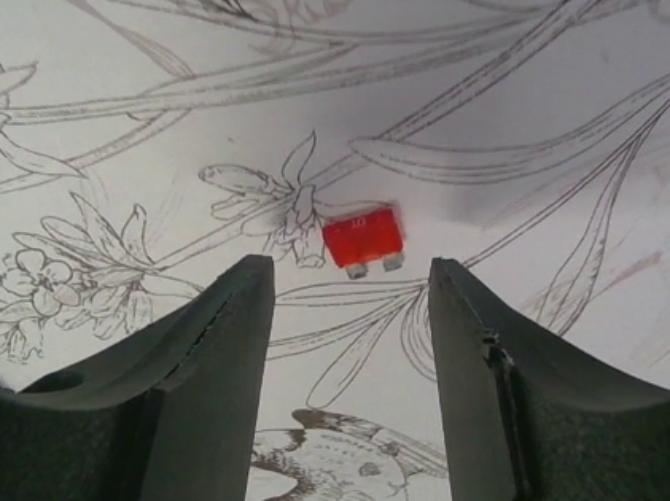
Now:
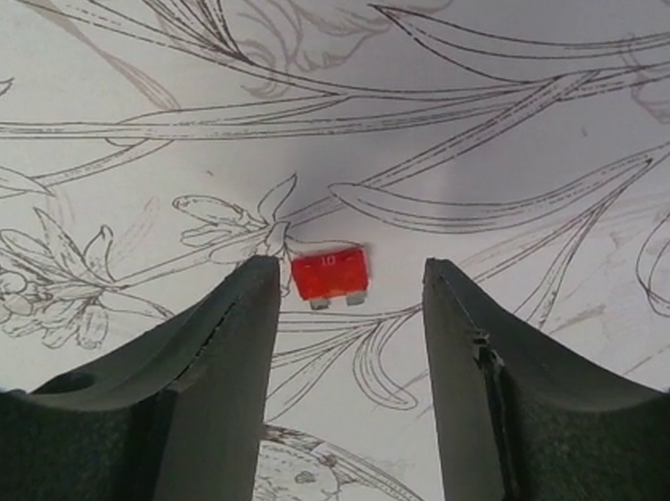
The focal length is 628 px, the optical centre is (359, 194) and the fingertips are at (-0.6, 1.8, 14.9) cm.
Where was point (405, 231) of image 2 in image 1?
[432, 185]
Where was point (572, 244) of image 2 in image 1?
[612, 184]
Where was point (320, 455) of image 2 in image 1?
[381, 443]
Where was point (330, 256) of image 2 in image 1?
[360, 219]
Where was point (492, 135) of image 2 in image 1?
[508, 71]
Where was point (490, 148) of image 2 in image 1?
[508, 85]
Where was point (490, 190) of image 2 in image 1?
[516, 131]
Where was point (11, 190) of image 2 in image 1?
[47, 175]
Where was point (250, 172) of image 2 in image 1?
[270, 135]
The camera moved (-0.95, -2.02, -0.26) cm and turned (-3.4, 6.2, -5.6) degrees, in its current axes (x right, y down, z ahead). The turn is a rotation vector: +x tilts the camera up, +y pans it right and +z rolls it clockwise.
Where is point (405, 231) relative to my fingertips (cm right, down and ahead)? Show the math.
Same point in image 1: (432, 185)
Lens distortion: small
Corrected for the turn = (432, 185) rotated by (3.4, -6.2, 5.6) degrees = (366, 152)
Disparity in y = 152 - 231 = -79 px
Pixels from centre = 152 - 194 = -42 px
Depth = (focal length * move down - pixels from centre * move ahead) / disparity = (628 * (-2.02) - (-42) * (-0.26)) / (-79) = (-1268.56 - 10.92) / (-79) = -1279.48 / (-79) = 16.2 cm
Right of the camera = (x - centre x) * depth / focal length = (405 - 359) * 16.2 / 628 = 1.2 cm
Down from the camera = (y - centre y) * depth / focal length = (231 - 194) * 16.2 / 628 = 1.0 cm
Offset = (right, down, depth) - fingertips = (1.2, 1.0, 16.2) - (-0.6, 1.8, 14.9) = (1.8, -0.8, 1.3) cm
Between the fingers? maybe
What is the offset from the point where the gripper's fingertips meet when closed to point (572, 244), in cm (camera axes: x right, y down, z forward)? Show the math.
Same point in image 1: (612, 184)
Lens distortion: small
Corrected for the turn = (612, 184) rotated by (3.4, -6.2, 5.6) degrees = (538, 168)
Disparity in y = 168 - 244 = -76 px
Pixels from centre = 168 - 194 = -26 px
Depth = (focal length * move down - pixels from centre * move ahead) / disparity = (628 * (-2.02) - (-26) * (-0.26)) / (-76) = (-1268.56 - 6.76) / (-76) = -1275.32 / (-76) = 16.8 cm
Right of the camera = (x - centre x) * depth / focal length = (572 - 359) * 16.8 / 628 = 5.7 cm
Down from the camera = (y - centre y) * depth / focal length = (244 - 194) * 16.8 / 628 = 1.3 cm
Offset = (right, down, depth) - fingertips = (5.7, 1.3, 16.8) - (-0.6, 1.8, 14.9) = (6.3, -0.5, 1.9) cm
Between the fingers? no
